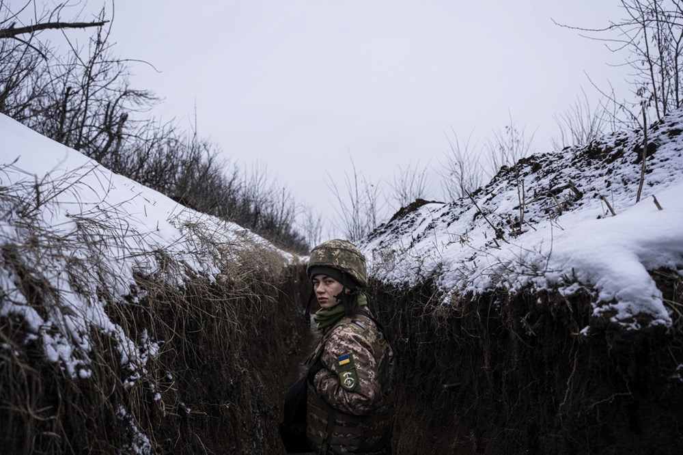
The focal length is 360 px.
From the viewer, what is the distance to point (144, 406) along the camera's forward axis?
70.1 inches

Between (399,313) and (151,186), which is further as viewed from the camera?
(151,186)

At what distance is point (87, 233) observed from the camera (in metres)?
1.95

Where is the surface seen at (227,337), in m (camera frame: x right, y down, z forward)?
(-0.90, 0.86, 2.87)

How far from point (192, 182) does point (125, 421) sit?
14896 mm

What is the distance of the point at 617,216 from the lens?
2.58m

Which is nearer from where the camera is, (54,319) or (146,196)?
(54,319)

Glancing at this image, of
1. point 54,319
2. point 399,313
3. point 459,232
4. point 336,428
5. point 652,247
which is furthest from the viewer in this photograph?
point 459,232

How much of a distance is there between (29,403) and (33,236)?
0.71m

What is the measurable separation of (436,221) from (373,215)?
29.1 feet

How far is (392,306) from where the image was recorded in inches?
190

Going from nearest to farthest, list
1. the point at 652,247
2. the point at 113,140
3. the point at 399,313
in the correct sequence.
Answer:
the point at 652,247 < the point at 399,313 < the point at 113,140

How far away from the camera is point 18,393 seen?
1.22 m

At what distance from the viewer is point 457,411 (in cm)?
300

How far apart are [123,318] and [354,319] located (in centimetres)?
135

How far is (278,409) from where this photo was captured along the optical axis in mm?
4820

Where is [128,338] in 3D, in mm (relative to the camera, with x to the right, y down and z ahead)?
(-1056, 551, 1811)

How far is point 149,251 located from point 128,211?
100cm

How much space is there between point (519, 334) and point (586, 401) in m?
0.59

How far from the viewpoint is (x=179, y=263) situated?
9.03ft

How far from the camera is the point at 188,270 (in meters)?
2.77

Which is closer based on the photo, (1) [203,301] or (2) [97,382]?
(2) [97,382]

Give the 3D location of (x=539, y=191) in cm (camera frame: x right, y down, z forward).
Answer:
(256, -46, 470)
